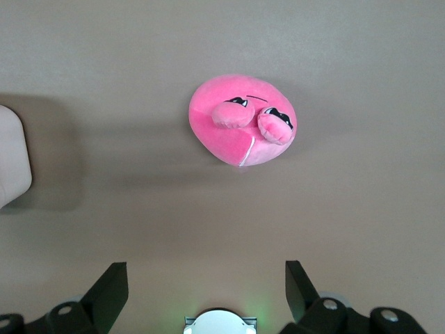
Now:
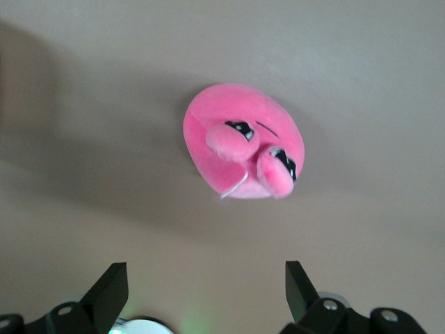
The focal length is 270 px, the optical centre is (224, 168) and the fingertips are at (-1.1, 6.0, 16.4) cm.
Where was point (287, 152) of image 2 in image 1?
[279, 110]
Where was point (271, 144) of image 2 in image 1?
[264, 107]
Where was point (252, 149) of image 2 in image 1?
[250, 112]
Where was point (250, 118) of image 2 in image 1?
[241, 94]
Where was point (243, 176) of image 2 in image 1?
[251, 141]
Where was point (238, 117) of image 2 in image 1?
[231, 97]
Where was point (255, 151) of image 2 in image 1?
[253, 115]
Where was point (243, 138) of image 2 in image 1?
[241, 106]
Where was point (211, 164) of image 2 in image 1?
[223, 142]
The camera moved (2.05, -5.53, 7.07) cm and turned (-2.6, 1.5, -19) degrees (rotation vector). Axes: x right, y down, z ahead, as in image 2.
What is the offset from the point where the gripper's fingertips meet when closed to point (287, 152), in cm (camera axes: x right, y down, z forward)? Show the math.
Match in image 1: (279, 110)
Lens distortion: small
Corrected for the turn = (279, 110) rotated by (2.6, -1.5, 19) degrees = (290, 118)
Shift in y = 118 − 152 = -34 px
Pixels from centre = 118 − 168 = -50 px
Depth = (focal length × move down − pixels from centre × move ahead) / shift = (270 × (-5.53) − (-50) × 7.07) / (-34) = (-1493.1 − (-353.5)) / (-34) = -1139.6 / (-34) = 33.5 cm
Right of the camera = (x − centre x) × depth / focal length = (287 − 224) × 33.5 / 270 = 7.8 cm
Down from the camera = (y − centre y) × depth / focal length = (152 − 168) × 33.5 / 270 = -2.0 cm
From the fingertips = (right, down, depth) − fingertips = (7.8, -2.0, 33.5) − (-1.1, 6.0, 16.4) = (8.9, -8.0, 17.1) cm
Would closing now pinch that exact spot? no
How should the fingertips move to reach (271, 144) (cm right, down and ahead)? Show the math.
Match in image 1: (264, 107)
Lens distortion: small
Corrected for the turn = (264, 107) rotated by (2.6, -1.5, 19) degrees = (277, 110)
Shift in y = 110 − 144 = -34 px
Pixels from centre = 110 − 168 = -58 px
Depth = (focal length × move down − pixels from centre × move ahead) / shift = (270 × (-5.53) − (-58) × 7.07) / (-34) = (-1493.1 − (-410.06)) / (-34) = -1083.04 / (-34) = 31.9 cm
Right of the camera = (x − centre x) × depth / focal length = (271 − 224) × 31.9 / 270 = 5.6 cm
Down from the camera = (y − centre y) × depth / focal length = (144 − 168) × 31.9 / 270 = -2.8 cm
From the fingertips = (right, down, depth) − fingertips = (5.6, -2.8, 31.9) − (-1.1, 6.0, 16.4) = (6.7, -8.8, 15.5) cm
Would closing now pinch that exact spot? no
